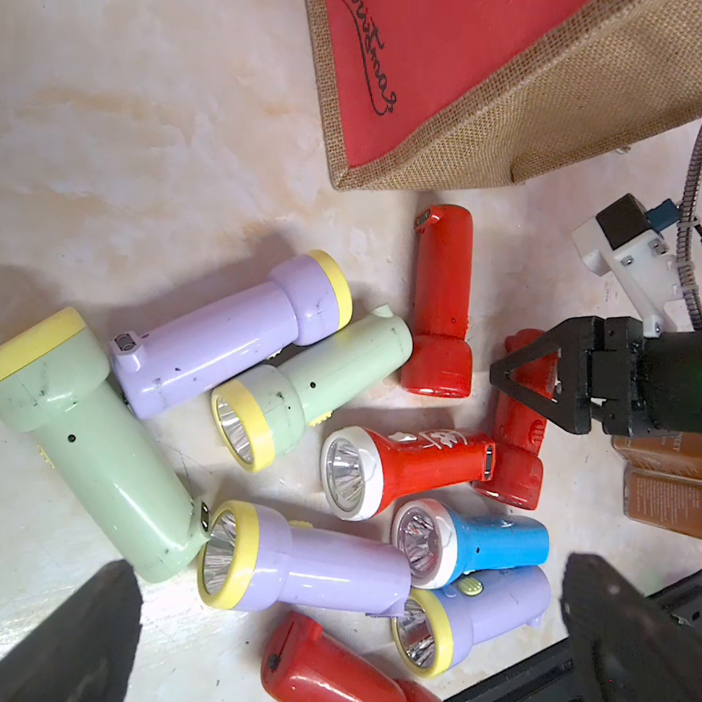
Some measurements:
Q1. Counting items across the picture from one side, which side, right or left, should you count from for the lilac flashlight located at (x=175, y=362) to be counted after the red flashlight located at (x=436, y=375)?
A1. right

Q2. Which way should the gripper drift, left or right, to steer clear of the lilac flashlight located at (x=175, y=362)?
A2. right

